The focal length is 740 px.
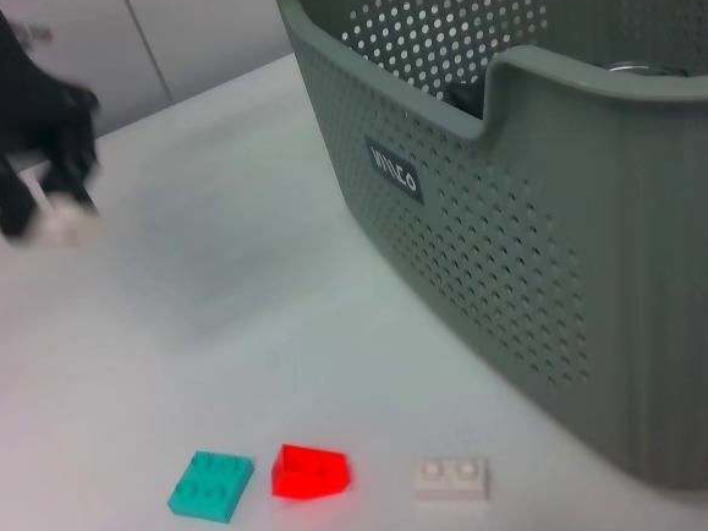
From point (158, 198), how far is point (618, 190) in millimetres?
468

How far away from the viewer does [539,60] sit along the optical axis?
21.0 centimetres

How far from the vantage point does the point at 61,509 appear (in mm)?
391

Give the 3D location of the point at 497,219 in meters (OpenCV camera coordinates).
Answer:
(0.056, -0.018, 0.290)

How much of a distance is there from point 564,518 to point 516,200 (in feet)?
0.462

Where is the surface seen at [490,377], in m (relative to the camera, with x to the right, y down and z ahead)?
(0.070, 0.058, 0.381)

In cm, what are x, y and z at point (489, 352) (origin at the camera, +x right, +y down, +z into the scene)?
(6.8, 4.4, 36.9)

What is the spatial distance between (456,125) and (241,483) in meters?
0.208

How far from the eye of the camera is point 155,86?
77.8 centimetres

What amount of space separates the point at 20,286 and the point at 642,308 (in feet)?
1.572

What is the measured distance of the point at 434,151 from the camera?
12.12 inches

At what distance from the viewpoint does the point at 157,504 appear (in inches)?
14.84

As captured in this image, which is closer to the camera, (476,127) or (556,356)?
(476,127)

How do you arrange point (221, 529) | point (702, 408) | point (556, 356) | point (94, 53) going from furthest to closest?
point (94, 53) > point (221, 529) > point (556, 356) > point (702, 408)

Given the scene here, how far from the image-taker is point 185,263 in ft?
1.754

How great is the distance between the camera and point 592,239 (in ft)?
0.787

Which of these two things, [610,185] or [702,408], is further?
[702,408]

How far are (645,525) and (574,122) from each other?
0.179 m

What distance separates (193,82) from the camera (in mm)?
792

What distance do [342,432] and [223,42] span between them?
0.535 meters

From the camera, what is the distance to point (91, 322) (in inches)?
20.07

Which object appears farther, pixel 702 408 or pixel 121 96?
pixel 121 96

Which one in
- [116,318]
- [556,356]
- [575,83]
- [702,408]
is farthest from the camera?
[116,318]
